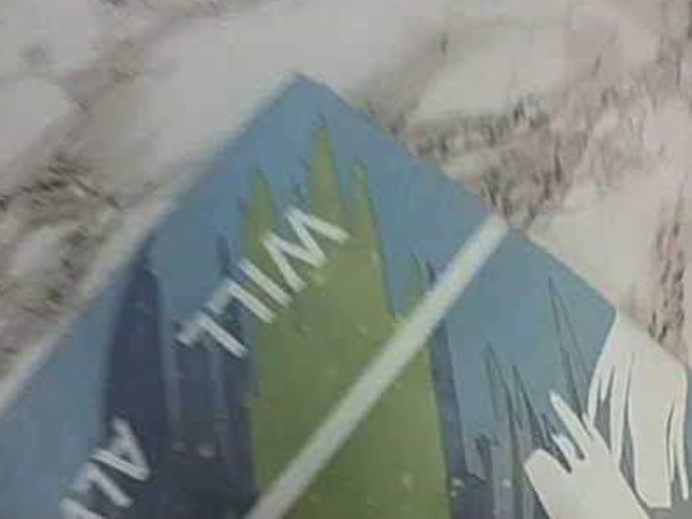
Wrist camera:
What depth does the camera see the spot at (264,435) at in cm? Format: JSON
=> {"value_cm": 11.6}
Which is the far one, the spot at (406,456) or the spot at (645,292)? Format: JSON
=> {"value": "spot at (645,292)"}
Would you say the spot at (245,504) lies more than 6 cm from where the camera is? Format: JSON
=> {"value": true}
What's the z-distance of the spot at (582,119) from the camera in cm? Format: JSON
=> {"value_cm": 17.8}
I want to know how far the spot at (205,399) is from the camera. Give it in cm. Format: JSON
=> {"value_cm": 12.1}
